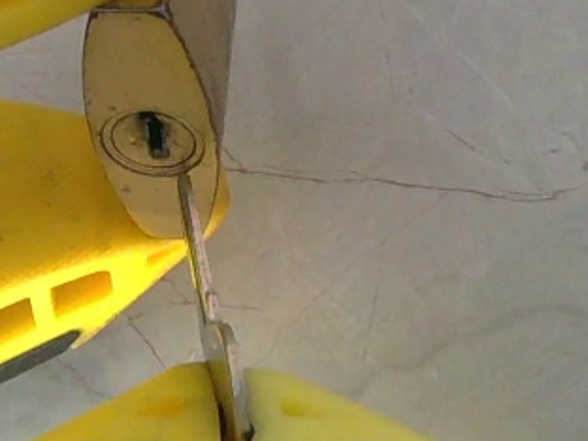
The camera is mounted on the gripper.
Quick one: the surface at (x=21, y=342) or the surface at (x=138, y=359), which is farther out from the camera?
the surface at (x=138, y=359)

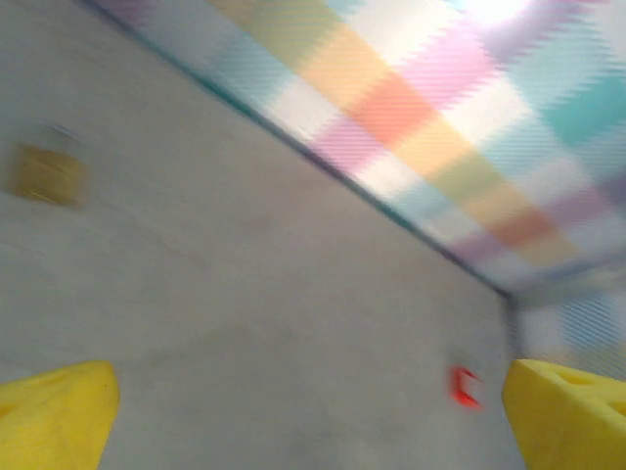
Quick one: the surface at (x=598, y=448) or the surface at (x=145, y=391), which is farther out from the camera?
the surface at (x=145, y=391)

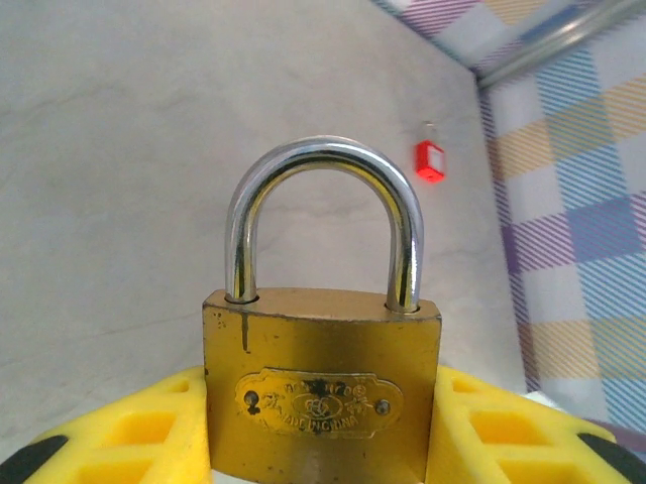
Quick one: the surface at (x=445, y=273) or the padlock at (x=321, y=388), which is farther out from the camera?
the surface at (x=445, y=273)

